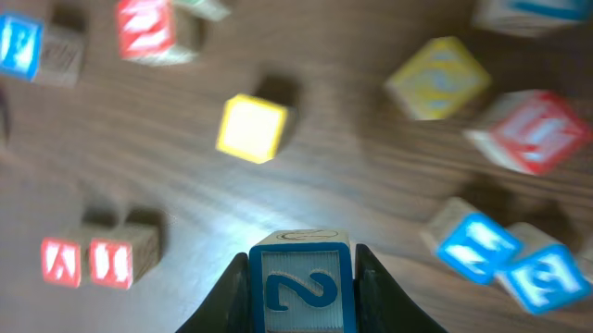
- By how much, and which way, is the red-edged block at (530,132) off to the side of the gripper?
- 11.3 cm to the right.
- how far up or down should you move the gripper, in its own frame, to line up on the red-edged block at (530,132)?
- 2.6 cm up.
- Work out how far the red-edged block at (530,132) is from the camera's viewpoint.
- 14.2 cm.
